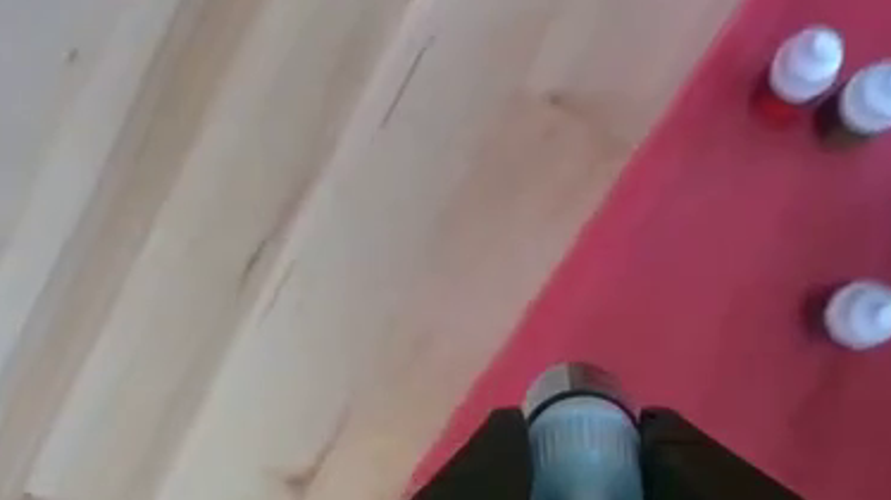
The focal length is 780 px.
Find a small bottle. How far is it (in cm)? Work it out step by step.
Pixel: (868, 108)
Edges: (853, 74), (881, 131)
Apparent size = √((881 - 853)² + (131 - 74)²) = 64 px
Real size ≈ 1.8 cm
Depth = focal length × real size / apparent size = 780 × 1.8 / 64 = 21.9 cm
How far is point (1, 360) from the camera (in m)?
0.27
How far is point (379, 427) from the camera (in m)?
0.26
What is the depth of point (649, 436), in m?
0.10
